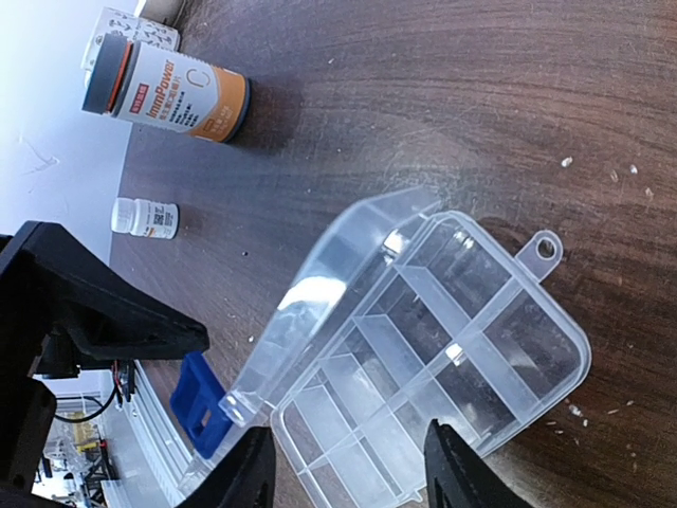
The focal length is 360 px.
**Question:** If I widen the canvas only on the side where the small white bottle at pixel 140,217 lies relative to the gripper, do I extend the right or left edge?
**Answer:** Left

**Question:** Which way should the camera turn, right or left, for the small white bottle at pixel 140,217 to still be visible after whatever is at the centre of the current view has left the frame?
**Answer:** Left

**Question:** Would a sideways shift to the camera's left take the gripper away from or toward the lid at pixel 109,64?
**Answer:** Toward

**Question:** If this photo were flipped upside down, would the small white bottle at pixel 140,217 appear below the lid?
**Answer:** No

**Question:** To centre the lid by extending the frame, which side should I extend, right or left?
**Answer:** Left

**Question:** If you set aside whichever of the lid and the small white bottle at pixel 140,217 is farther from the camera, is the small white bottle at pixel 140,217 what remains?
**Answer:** No

